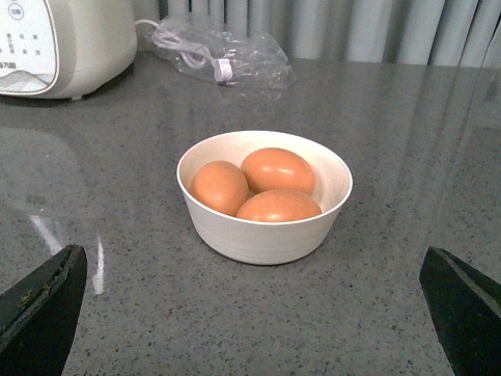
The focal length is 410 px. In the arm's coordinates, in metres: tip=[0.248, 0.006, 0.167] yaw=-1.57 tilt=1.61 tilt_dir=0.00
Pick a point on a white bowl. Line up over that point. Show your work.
White bowl: pixel (257, 243)
Spot straight below the gripper: below the picture
Offset right in the picture: about 0.016 m
Offset up in the picture: about 0.121 m
Picture right, in the arm's axes = (cos(yaw), sin(yaw)) = (cos(-1.57), sin(-1.57)) = (0.001, -1.000)
Picture up, in the arm's axes = (-sin(yaw), cos(yaw)) = (1.000, 0.001)
Move = offset right * picture right + offset up * picture up = 0.016 * (0.001, -1.000) + 0.121 * (1.000, 0.001) = (0.121, -0.016) m
Target = tip + move = (0.248, 0.006) + (0.121, -0.016) = (0.369, -0.010) m
Length of the move = sqrt(0.121^2 + (-0.016)^2) = 0.122 m
Lined up before moving (within 0.02 m)? 0.122 >= 0.02, so no
